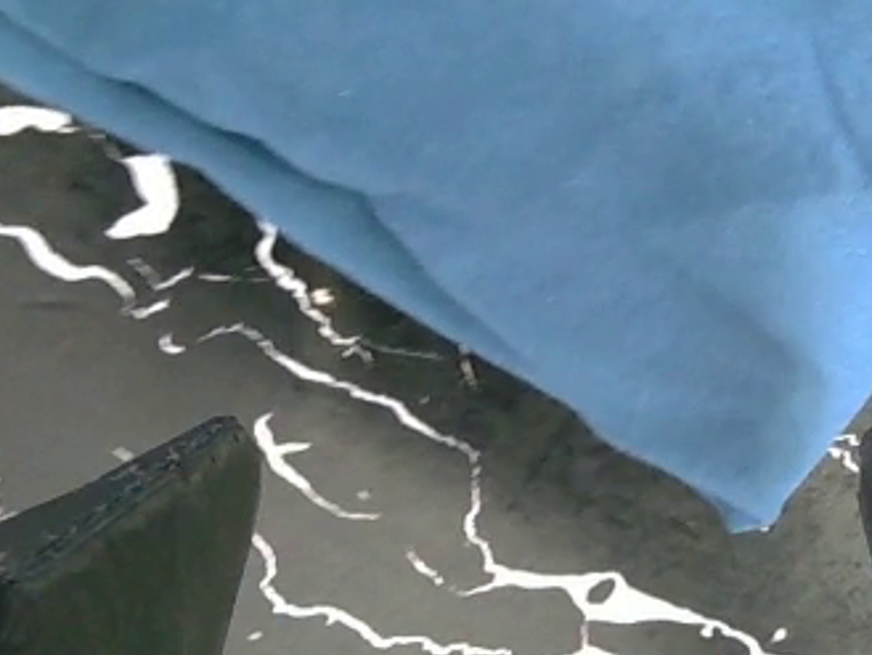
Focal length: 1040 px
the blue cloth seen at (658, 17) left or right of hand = right
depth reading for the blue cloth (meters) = 0.157
